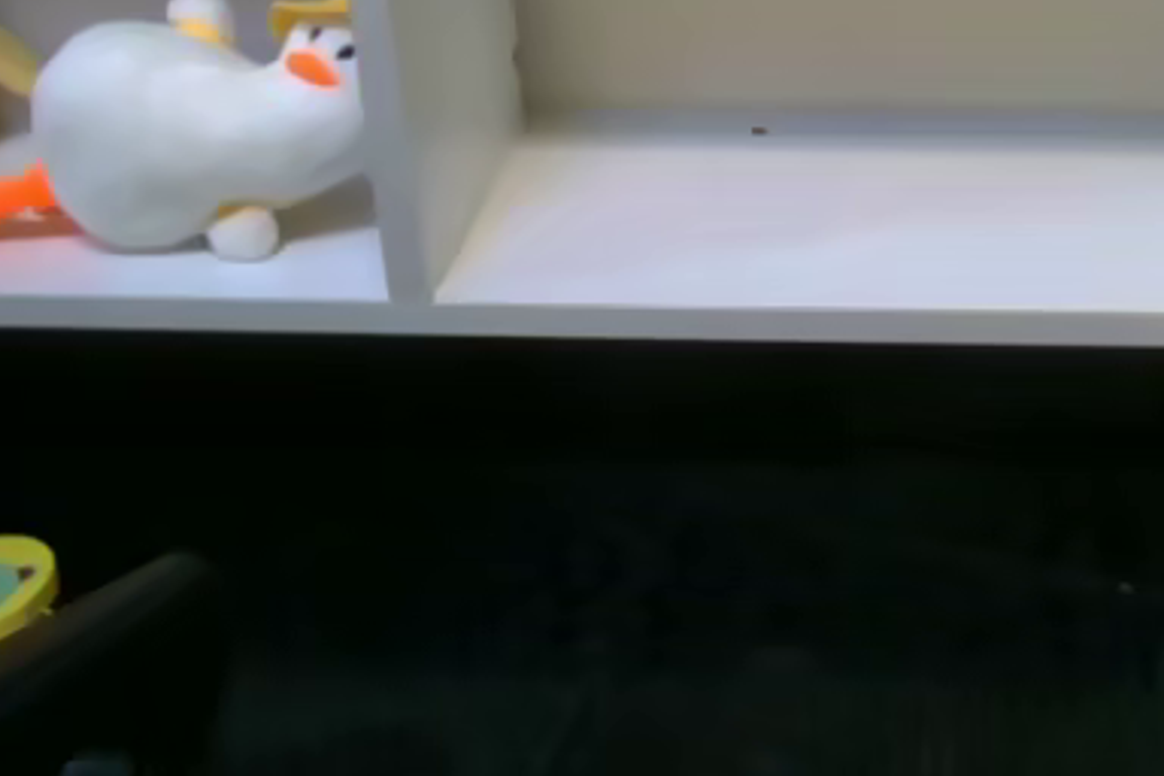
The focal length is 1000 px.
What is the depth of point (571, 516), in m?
0.343
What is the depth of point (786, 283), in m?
0.326
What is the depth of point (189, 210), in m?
0.315
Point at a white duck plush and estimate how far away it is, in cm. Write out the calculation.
Position in the image: (195, 140)
Endpoints: (124, 248), (128, 23)
Apparent span = √((128 − 124)² + (248 − 23)²) = 225 px
Physical span ≈ 7.2 cm
Distance from the camera = focal length × physical span / apparent span = 1000 × 7.2 / 225 = 32.0 cm
